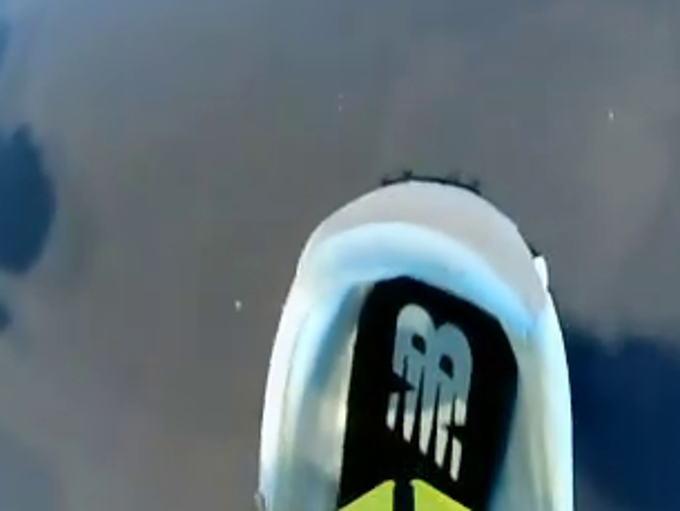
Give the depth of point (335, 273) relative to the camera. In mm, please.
105
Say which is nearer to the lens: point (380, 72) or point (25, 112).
point (380, 72)
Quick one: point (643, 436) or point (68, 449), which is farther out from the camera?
point (68, 449)
